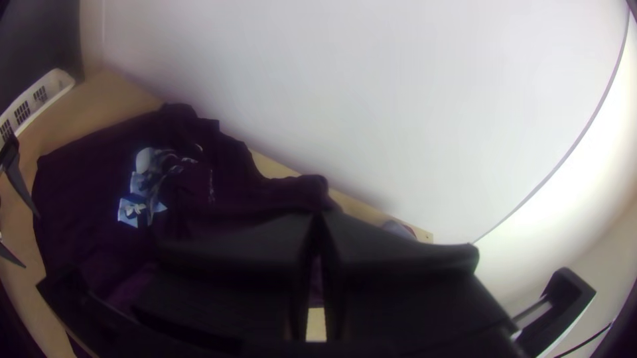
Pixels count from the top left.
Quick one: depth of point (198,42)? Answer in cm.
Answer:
~51cm.
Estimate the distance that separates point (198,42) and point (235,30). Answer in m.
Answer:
~0.13m.
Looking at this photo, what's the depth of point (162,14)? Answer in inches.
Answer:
~19in.
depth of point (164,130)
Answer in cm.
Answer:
~42cm.
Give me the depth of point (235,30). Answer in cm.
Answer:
~47cm.
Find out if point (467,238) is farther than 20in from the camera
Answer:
Yes.
